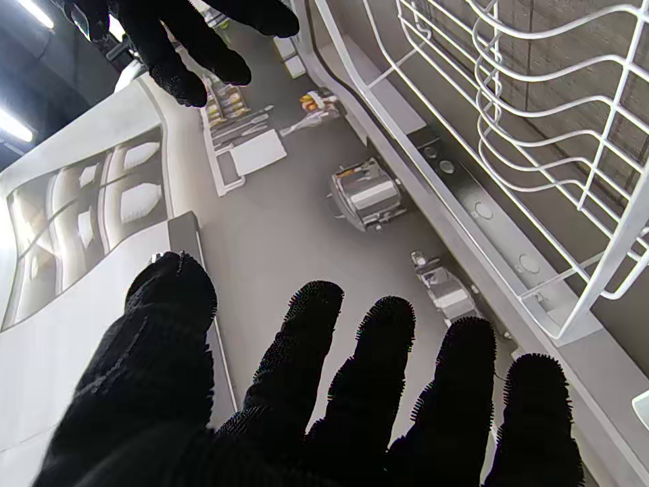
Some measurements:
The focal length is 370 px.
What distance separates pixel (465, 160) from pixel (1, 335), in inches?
36.6 inches.

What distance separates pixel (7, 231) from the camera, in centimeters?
89.4 centimeters.

